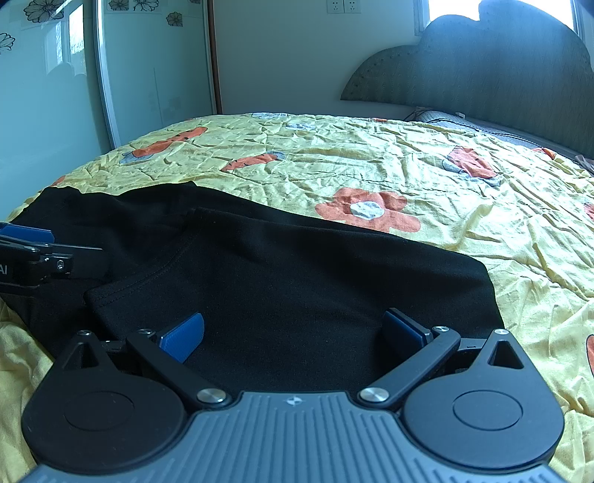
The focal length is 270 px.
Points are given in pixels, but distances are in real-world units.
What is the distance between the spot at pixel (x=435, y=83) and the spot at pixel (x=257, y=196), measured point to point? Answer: 134.7 cm
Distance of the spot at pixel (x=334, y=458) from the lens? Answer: 3.9 cm
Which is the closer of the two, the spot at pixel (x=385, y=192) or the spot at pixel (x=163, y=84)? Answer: the spot at pixel (x=385, y=192)
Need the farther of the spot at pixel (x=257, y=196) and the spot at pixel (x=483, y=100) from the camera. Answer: the spot at pixel (x=483, y=100)
